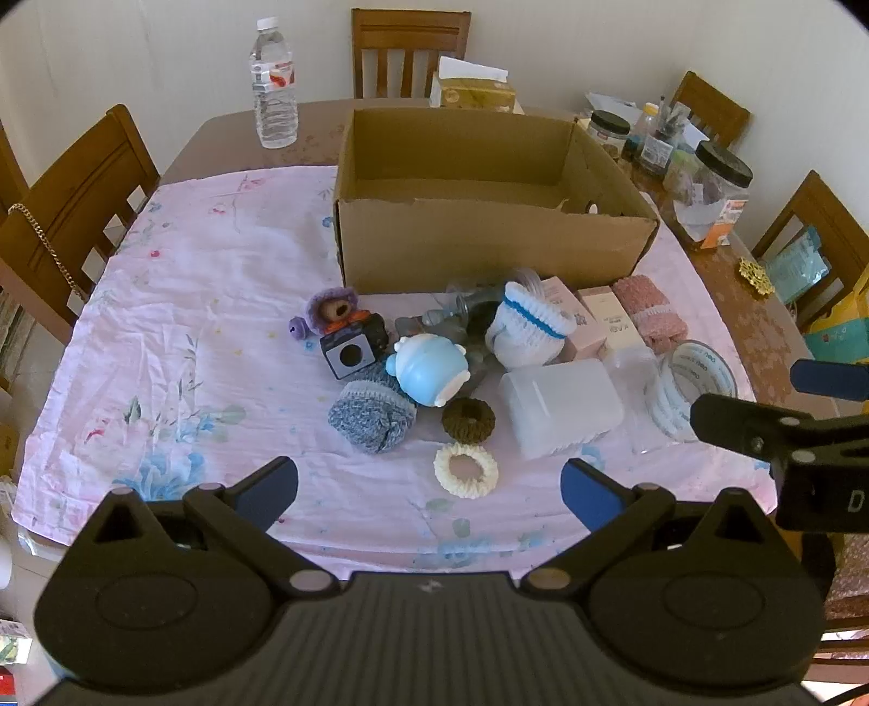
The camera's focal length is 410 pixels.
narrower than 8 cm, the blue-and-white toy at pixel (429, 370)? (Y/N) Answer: Y
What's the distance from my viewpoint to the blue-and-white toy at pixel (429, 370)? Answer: 25 cm
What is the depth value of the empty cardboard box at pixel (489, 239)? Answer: 32 cm
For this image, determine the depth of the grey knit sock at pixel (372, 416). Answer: 26 cm
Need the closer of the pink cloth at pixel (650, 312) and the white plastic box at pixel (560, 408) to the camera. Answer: the white plastic box
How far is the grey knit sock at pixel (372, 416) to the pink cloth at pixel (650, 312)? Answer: 28 cm
